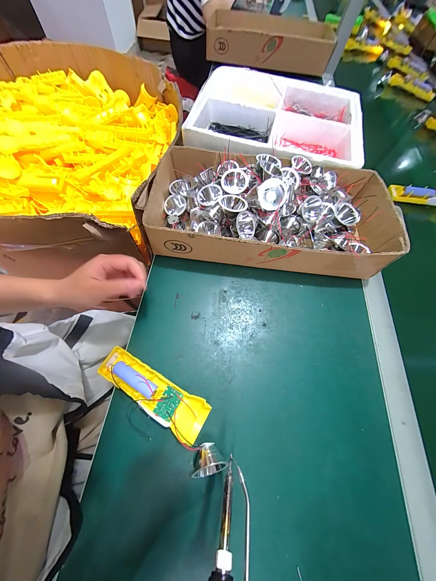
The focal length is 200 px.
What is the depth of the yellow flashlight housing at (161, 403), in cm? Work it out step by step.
Edges: (101, 364), (202, 427)
Physical size ≈ 16.5 cm
Apparent size = √((202 − 101)² + (427 − 364)²) = 119 px
Depth = focal length × physical size / apparent size = 200 × 16.5 / 119 = 27.7 cm
